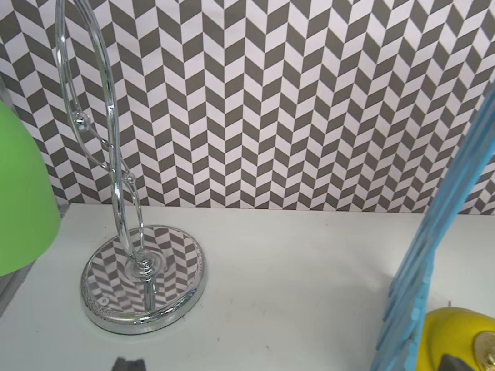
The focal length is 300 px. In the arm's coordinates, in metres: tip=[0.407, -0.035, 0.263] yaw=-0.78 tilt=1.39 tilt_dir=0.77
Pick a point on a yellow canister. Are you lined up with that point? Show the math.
Yellow canister: at (463, 333)
Going straight down, the gripper lands: below the image
Gap right in the image ~ 0.180 m
Gap up in the image ~ 0.099 m
Image right, in the arm's axes = (cos(yaw), sin(yaw)) = (cos(-0.78), sin(-0.78)) = (0.711, -0.703)
Image up, in the arm's axes = (-sin(yaw), cos(yaw)) = (0.703, 0.711)
Move = gap right * image right + gap up * image up = 0.180 * (0.711, -0.703) + 0.099 * (0.703, 0.711) = (0.198, -0.056) m
New position = tip + move = (0.407, -0.035) + (0.198, -0.056) = (0.605, -0.091) m
Distance to move = sqrt(0.198**2 + (-0.056)**2) = 0.206 m
Lined up (within 0.02 m)? 0.206 >= 0.02, so no
